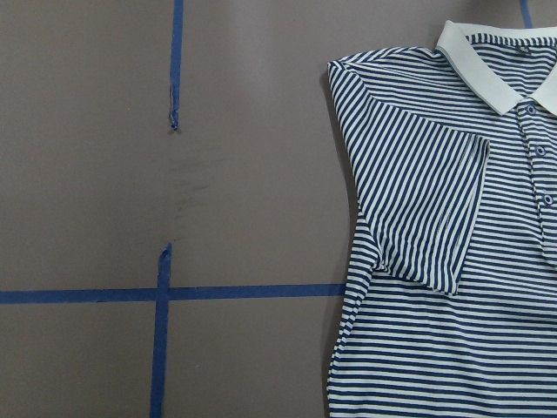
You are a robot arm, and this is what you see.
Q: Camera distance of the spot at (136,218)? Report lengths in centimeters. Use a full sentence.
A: From the viewpoint of this photo, the spot at (136,218) is 34.2 centimeters away.
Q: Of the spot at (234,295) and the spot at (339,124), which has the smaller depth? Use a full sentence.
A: The nearer to the camera, of the spot at (234,295) and the spot at (339,124), is the spot at (234,295).
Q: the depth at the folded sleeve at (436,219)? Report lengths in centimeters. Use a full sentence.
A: The folded sleeve at (436,219) is at a depth of 37.2 centimeters.
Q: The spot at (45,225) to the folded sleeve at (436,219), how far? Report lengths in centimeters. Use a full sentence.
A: The actual distance between the spot at (45,225) and the folded sleeve at (436,219) is close to 33.8 centimeters.
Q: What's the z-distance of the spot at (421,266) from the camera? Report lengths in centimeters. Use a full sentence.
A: The z-distance from the camera to the spot at (421,266) is 34.4 centimeters.
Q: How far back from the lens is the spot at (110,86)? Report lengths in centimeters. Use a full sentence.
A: Seen from the camera, the spot at (110,86) lies at a depth of 38.1 centimeters.
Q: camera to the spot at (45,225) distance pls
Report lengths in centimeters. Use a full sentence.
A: The distance from the camera to the spot at (45,225) comes out to 33.2 centimeters.
